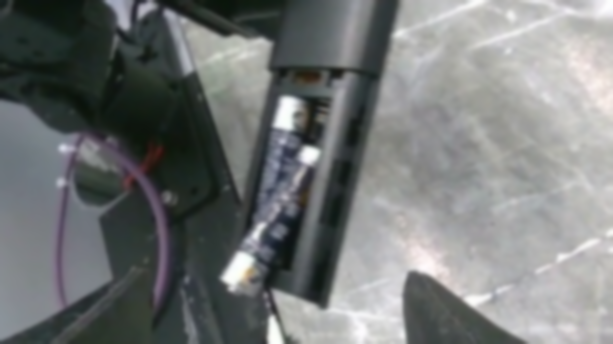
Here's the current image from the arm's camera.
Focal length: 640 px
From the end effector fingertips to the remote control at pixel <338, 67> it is 5.8 cm.
